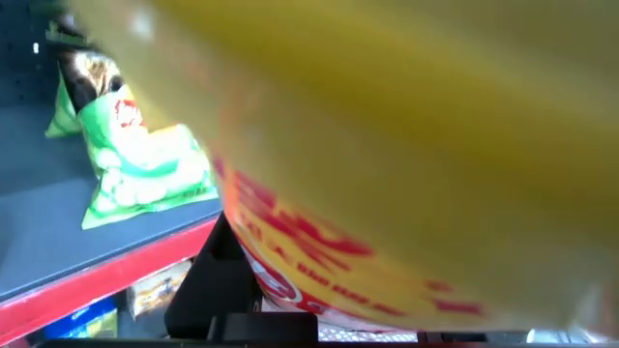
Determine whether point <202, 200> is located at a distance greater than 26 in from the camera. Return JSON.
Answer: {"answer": false}
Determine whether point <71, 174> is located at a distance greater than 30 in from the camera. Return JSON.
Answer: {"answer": false}
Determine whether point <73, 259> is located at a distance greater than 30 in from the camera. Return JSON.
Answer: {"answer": false}
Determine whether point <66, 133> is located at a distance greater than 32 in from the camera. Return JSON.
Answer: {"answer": false}
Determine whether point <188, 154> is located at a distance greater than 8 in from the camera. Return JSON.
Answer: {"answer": true}
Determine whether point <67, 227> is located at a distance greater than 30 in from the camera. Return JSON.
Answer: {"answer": false}
